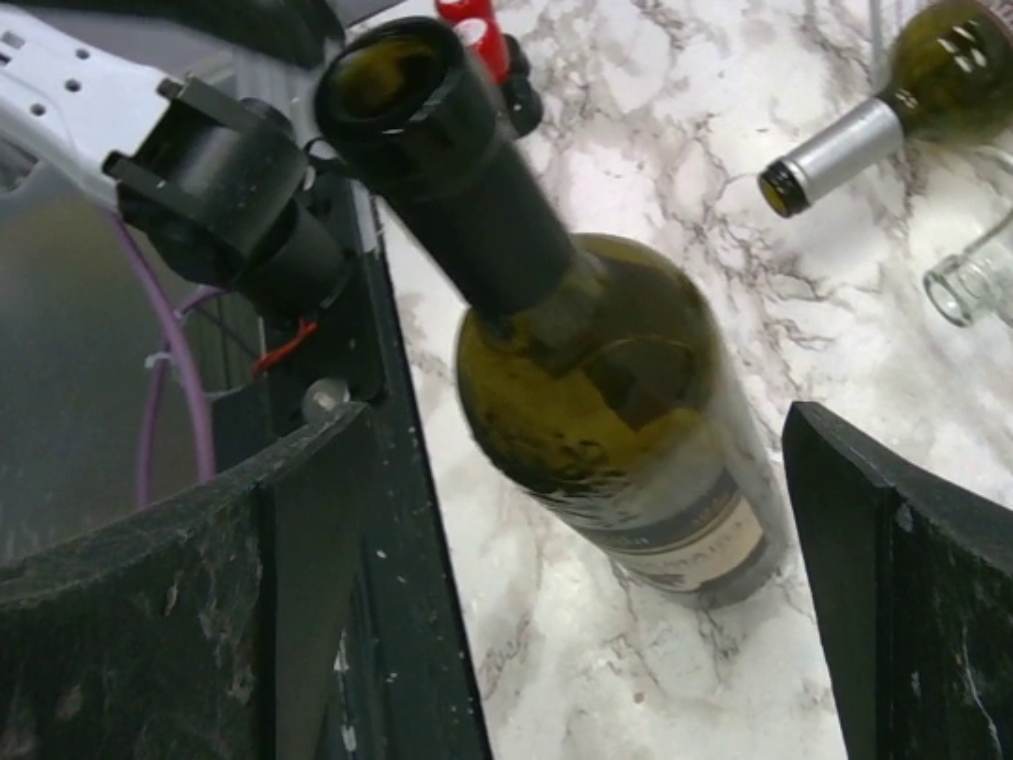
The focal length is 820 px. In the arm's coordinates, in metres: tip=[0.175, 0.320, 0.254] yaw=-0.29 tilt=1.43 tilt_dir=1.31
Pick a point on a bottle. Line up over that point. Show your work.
Bottle: at (601, 368)
Spot straight below the gripper: (745, 645)
Gap right in the picture ≈ -0.004 m
Gap up in the picture ≈ 0.025 m
Picture right, in the arm's axes = (cos(yaw), sin(yaw)) = (cos(-0.29), sin(-0.29)) = (0.958, -0.286)
Picture up, in the arm's axes = (-sin(yaw), cos(yaw)) = (0.286, 0.958)
Move = gap right × picture right + gap up × picture up = -0.004 × (0.958, -0.286) + 0.025 × (0.286, 0.958) = (0.003, 0.025) m
New position = tip + move = (0.175, 0.320) + (0.003, 0.025) = (0.178, 0.345) m
Distance to move = √(0.003² + 0.025²) = 0.025 m
Lined up already (within 0.02 m)? 0.025 ≥ 0.02, so no
